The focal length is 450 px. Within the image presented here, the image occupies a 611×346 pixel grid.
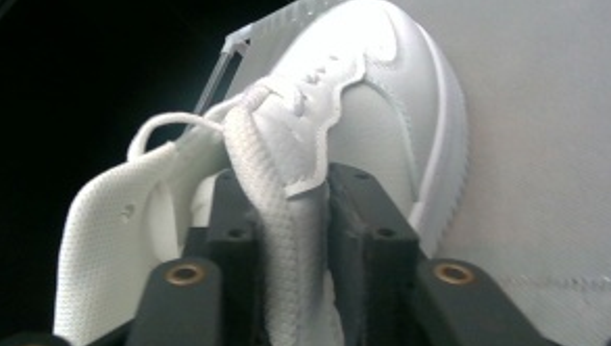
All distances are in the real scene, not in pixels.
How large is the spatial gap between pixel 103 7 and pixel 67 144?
379 millimetres

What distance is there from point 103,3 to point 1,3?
0.25 m

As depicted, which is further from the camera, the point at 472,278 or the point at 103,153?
the point at 103,153

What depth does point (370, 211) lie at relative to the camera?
0.09m

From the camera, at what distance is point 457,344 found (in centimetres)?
5.8

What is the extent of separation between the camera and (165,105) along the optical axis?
129.7 cm

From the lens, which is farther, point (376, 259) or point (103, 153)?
point (103, 153)

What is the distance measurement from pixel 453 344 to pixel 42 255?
120.5cm

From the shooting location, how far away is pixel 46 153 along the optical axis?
1.05 metres

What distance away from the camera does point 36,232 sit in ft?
3.40

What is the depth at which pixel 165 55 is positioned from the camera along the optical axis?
1290 mm

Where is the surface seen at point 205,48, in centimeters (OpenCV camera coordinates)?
(-31.2, -38.6, 138.4)

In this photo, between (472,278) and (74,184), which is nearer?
(472,278)

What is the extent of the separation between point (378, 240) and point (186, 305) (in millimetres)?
33

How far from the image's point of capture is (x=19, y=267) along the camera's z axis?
1.01 meters

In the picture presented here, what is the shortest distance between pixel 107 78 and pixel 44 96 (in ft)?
0.57

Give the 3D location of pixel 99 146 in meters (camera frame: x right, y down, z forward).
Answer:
(-0.549, -0.069, 1.152)

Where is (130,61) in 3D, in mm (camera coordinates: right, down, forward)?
(-486, -310, 1212)

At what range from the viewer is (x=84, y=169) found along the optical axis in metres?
1.12

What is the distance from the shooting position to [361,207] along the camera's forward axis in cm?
8.8

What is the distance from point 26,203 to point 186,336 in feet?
3.82
